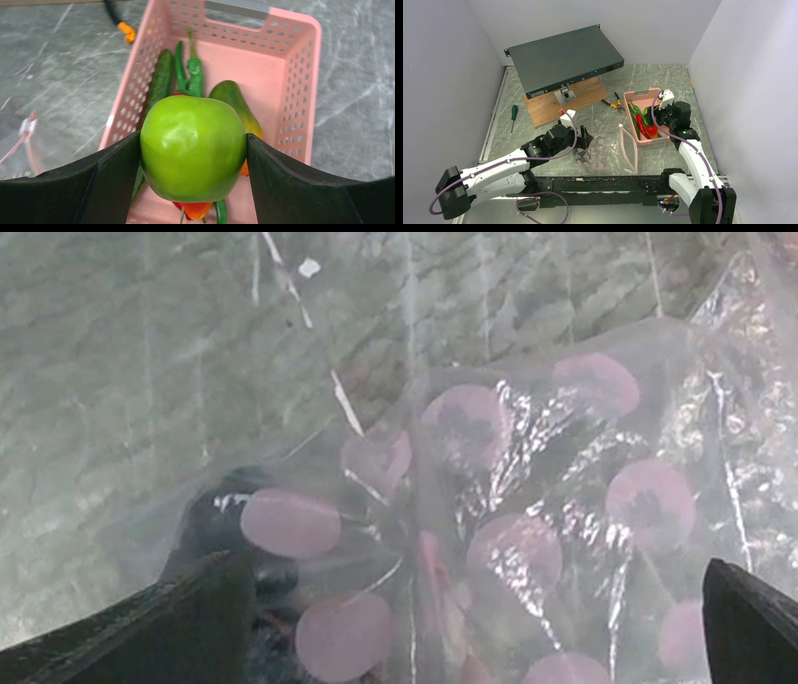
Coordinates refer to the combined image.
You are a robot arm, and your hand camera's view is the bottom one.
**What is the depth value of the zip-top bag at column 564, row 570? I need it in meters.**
0.216

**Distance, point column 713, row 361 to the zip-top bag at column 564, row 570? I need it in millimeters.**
82

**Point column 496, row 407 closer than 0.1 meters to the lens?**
No

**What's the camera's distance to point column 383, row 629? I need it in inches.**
8.6

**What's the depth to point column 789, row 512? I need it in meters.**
0.222

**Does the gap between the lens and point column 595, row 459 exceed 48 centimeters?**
No

